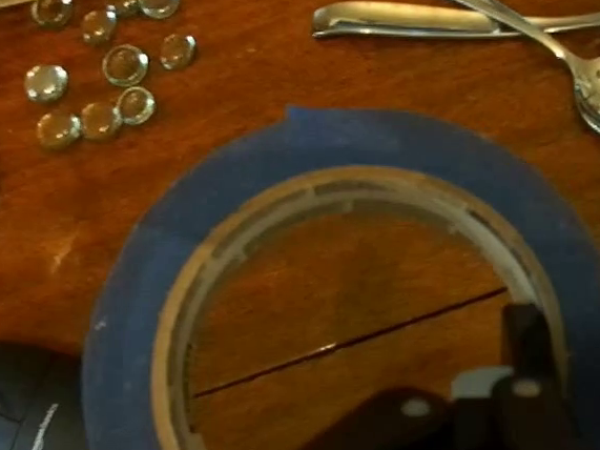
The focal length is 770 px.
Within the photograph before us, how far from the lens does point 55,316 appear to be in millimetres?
375

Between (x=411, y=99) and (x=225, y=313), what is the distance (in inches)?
5.17

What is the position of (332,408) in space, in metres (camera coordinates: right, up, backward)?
(0.014, -0.079, -0.329)

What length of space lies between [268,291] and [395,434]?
0.796ft

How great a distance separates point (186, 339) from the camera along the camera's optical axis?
0.528 ft

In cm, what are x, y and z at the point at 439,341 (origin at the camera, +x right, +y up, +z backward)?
(6.0, -5.0, -32.6)

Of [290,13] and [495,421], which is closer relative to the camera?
[495,421]

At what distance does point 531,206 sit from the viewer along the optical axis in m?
0.16

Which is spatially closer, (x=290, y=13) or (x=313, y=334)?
(x=313, y=334)

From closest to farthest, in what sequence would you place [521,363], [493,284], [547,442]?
1. [547,442]
2. [521,363]
3. [493,284]

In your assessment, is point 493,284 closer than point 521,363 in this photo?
No

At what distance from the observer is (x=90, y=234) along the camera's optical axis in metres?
0.38

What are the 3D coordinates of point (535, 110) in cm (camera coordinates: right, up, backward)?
(10.8, 5.3, -34.8)

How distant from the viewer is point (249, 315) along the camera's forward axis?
0.35 m

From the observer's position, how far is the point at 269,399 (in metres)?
0.34

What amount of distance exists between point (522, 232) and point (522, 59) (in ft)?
0.74

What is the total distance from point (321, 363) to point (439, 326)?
2.13 inches

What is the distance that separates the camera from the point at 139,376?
16.1cm

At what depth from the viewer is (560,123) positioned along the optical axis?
34.3cm

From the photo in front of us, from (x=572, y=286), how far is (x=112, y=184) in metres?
0.28

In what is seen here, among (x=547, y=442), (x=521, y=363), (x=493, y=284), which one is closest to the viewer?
(x=547, y=442)

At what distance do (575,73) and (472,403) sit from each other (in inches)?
10.06

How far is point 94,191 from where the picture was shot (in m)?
0.39
